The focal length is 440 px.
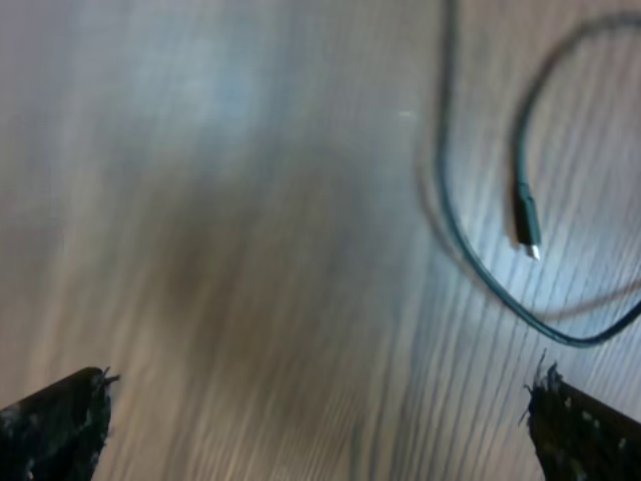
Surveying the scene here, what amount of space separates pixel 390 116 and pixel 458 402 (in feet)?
0.51

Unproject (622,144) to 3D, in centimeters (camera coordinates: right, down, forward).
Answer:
(15.1, -4.8, 21.3)

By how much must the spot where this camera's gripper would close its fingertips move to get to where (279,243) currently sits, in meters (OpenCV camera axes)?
(-0.020, -0.032, 0.113)

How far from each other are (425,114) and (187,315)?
0.15 meters

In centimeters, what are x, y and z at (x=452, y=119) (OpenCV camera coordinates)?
(6.2, -5.7, 20.3)

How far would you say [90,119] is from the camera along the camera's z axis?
18.9 centimetres

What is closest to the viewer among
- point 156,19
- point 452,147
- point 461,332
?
point 156,19

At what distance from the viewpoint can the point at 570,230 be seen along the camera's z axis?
22.0cm

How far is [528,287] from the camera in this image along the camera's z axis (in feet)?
0.74

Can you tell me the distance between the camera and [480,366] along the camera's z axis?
0.763 feet

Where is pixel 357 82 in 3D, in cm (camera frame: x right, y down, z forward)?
(1.7, -7.1, 19.6)

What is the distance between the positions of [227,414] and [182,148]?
13.6cm

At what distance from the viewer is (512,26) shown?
0.645 ft

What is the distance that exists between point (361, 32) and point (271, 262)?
0.11 m

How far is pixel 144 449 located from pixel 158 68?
188mm

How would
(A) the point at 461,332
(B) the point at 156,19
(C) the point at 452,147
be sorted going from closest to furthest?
1. (B) the point at 156,19
2. (C) the point at 452,147
3. (A) the point at 461,332

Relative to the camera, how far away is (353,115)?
199mm

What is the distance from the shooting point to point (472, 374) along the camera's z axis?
23.3 centimetres

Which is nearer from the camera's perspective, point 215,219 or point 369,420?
point 215,219

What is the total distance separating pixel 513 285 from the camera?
22.4cm

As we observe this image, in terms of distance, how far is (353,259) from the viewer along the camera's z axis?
21.3cm

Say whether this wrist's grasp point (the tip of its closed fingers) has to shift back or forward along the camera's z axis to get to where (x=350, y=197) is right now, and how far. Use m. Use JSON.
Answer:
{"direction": "forward", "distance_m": 0.112}

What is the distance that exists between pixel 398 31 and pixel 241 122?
81 millimetres

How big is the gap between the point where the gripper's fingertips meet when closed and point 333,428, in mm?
153

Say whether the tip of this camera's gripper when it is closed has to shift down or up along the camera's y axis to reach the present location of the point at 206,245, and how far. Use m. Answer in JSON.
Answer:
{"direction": "up", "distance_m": 0.032}

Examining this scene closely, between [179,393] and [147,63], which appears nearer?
[147,63]

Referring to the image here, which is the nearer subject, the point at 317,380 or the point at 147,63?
the point at 147,63
